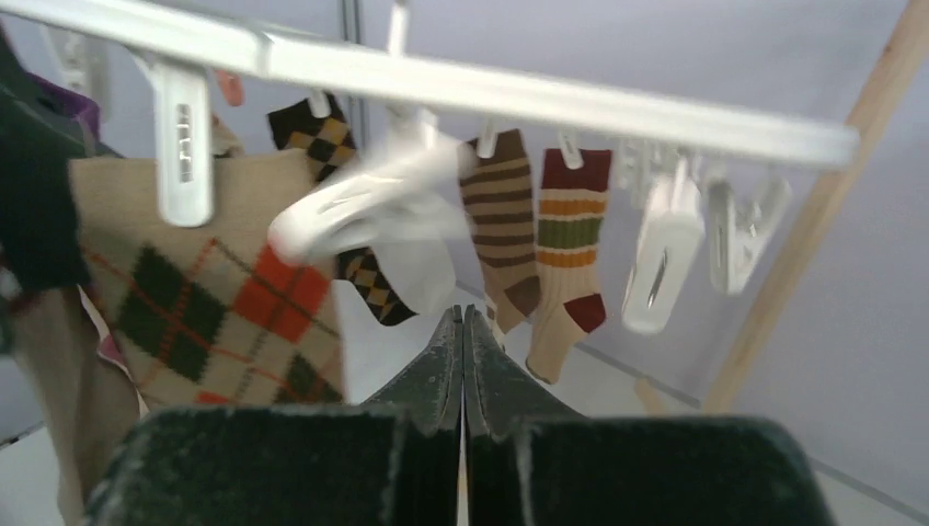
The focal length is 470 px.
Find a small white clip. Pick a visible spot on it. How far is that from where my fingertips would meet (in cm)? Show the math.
Where the fingertips would meet: at (463, 317), depth ≈ 14.9 cm
Small white clip: at (175, 77), depth ≈ 15.1 cm
Forward = object depth − fingertip depth = 15.1 − 14.9 = 0.2 cm
Right of the fingertips ≈ -9.3 cm
Down from the fingertips ≈ -7.7 cm
Total distance = √(forward² + right² + down²) = √(0.2² + (-9.3)² + (-7.7)²) = 12.1 cm
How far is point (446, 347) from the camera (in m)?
0.107
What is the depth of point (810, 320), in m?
0.591
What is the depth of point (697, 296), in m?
0.669
